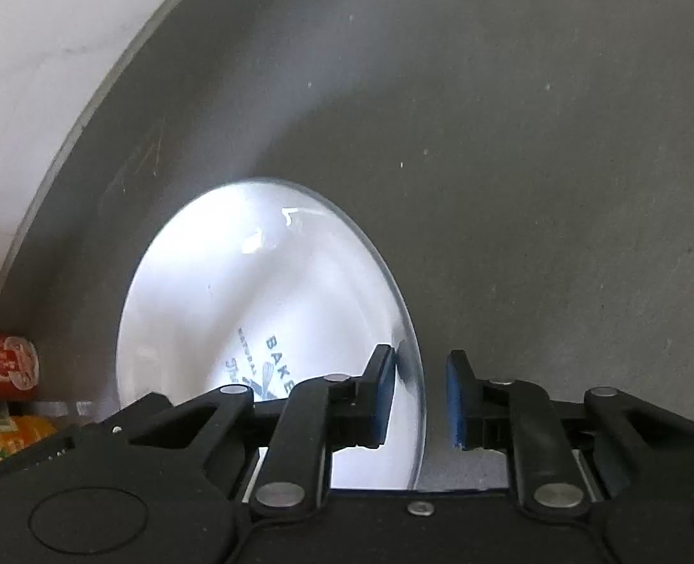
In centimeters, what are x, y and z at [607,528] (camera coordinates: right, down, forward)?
(3.0, 3.1, 4.6)

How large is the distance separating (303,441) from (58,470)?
41 mm

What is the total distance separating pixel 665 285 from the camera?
132 millimetres

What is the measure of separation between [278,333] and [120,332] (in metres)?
0.094

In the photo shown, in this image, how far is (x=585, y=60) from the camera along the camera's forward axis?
0.500 ft

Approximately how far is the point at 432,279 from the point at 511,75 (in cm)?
8.9

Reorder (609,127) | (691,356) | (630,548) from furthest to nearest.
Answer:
(609,127) → (691,356) → (630,548)

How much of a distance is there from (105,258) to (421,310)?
0.243 m

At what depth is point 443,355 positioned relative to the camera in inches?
6.78

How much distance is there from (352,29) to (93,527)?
0.765 ft

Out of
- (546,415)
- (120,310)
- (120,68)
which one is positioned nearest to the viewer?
(546,415)

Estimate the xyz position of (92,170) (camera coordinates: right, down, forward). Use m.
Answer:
(-0.185, -0.074, 0.296)

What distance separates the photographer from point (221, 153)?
0.827 ft

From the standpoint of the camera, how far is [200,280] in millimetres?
225

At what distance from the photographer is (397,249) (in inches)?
7.38

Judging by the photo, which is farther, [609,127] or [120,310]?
[120,310]

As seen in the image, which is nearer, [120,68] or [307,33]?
[307,33]

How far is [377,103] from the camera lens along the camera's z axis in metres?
0.201

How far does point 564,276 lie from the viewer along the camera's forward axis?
0.497 feet

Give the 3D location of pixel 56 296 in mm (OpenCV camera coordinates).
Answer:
(-254, 18, 354)

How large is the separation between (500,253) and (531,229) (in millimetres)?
15

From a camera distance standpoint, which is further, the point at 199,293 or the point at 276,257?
the point at 199,293

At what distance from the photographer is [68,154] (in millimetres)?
278
